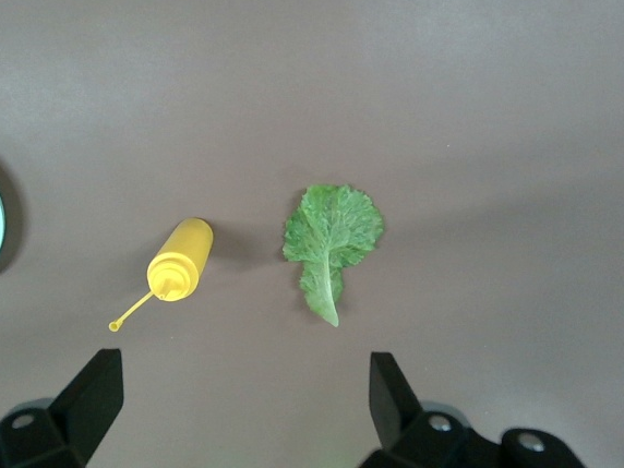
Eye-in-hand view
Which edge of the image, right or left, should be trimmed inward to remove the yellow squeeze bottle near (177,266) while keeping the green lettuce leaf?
left
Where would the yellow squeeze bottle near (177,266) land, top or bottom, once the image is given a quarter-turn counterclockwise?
bottom
